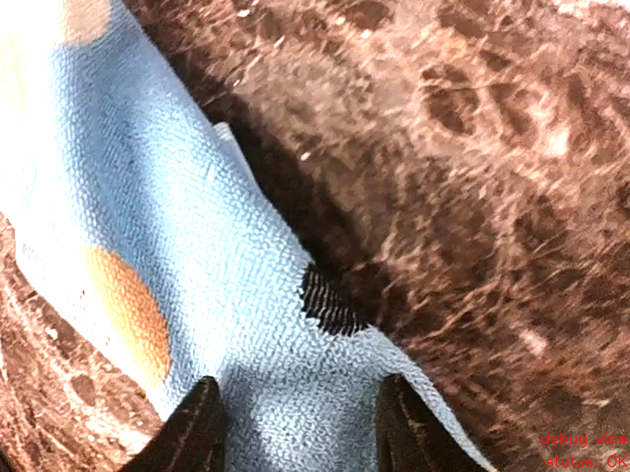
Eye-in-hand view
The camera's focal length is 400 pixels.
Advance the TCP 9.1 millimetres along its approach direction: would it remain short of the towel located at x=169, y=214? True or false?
true
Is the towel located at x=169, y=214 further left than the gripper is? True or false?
true
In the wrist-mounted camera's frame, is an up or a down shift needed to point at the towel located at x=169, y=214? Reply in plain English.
Shift up.
